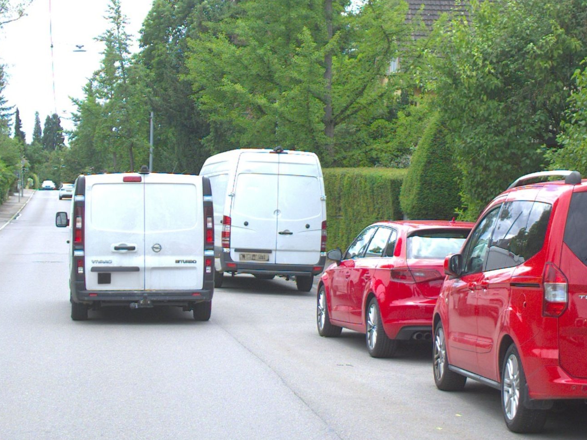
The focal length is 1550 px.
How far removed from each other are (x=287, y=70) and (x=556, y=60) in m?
21.8

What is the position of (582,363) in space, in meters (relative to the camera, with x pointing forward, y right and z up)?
(9.80, 1.82, -0.90)

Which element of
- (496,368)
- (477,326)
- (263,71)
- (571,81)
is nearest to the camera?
(496,368)

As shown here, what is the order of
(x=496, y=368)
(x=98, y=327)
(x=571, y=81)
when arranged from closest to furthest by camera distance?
(x=496, y=368), (x=98, y=327), (x=571, y=81)

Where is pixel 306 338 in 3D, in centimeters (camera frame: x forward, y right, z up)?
(1786, 15, -136)

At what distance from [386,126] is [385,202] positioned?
631 inches

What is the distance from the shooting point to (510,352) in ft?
35.3

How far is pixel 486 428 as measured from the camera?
10.6m

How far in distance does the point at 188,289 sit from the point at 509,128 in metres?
8.08

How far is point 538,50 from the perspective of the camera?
81.6 ft

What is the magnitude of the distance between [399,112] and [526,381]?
38.4 meters

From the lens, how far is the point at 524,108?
25678 millimetres

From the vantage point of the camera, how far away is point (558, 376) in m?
9.86

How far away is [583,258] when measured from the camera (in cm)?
986

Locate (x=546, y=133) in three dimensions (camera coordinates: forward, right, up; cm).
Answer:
(2474, 401, 137)

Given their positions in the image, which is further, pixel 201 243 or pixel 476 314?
pixel 201 243

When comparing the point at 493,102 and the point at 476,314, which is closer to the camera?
the point at 476,314

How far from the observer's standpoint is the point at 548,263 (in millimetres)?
10150

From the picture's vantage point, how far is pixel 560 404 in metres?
10.1

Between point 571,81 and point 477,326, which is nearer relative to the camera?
point 477,326

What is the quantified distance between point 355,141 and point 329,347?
3214 centimetres

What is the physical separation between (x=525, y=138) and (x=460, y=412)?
13.8 meters

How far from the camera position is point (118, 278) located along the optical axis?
19221mm
